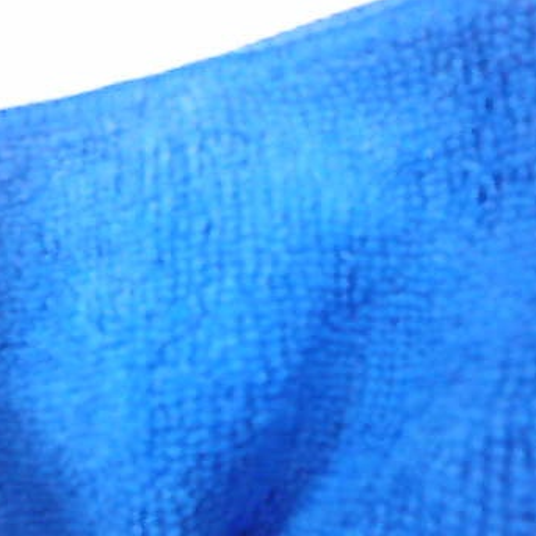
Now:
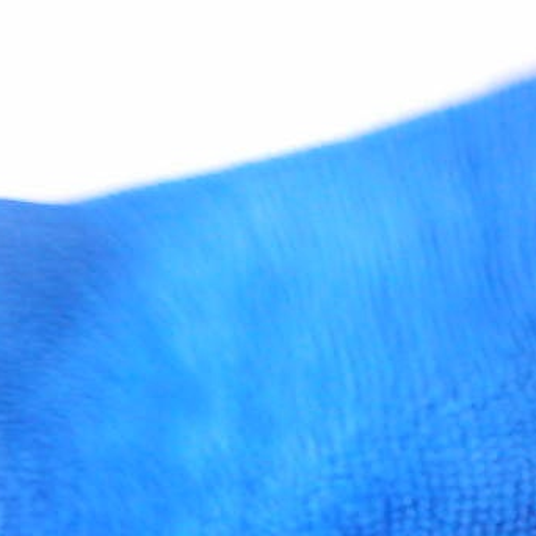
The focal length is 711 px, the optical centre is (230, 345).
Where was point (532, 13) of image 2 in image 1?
out of view
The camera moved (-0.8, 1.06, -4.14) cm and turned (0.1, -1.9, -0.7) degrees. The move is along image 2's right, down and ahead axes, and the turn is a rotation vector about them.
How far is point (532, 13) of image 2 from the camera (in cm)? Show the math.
Same point in image 1: out of view, so can't triangulate
Depth ~ 13.4 cm
